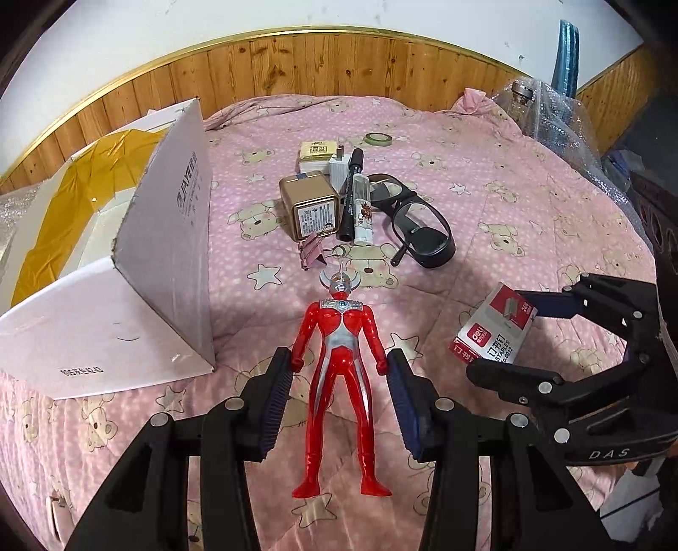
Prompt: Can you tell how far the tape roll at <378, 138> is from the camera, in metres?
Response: 0.403

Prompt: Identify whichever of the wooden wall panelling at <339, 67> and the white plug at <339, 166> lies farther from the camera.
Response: wooden wall panelling

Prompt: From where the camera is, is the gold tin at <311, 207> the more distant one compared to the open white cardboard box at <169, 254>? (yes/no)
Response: Yes.

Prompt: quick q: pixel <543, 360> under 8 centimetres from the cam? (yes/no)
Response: No.

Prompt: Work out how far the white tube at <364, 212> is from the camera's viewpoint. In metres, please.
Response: 0.243

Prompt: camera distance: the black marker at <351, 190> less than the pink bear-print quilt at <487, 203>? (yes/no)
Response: Yes.

